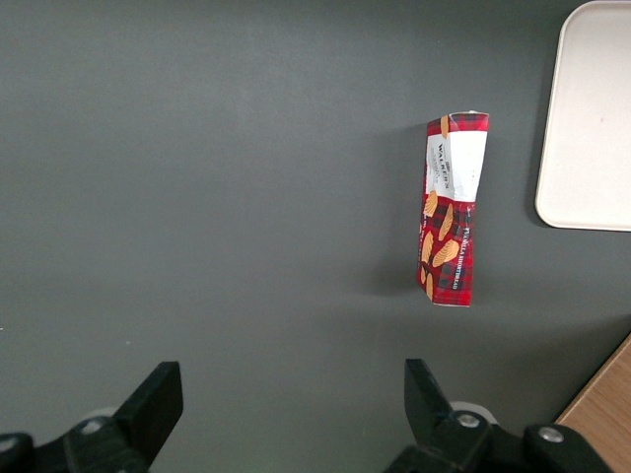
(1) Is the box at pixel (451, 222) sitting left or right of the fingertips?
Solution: Right, judging by the image.
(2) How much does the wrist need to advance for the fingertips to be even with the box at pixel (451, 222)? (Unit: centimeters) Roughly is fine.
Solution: The box at pixel (451, 222) is 27 cm ahead.
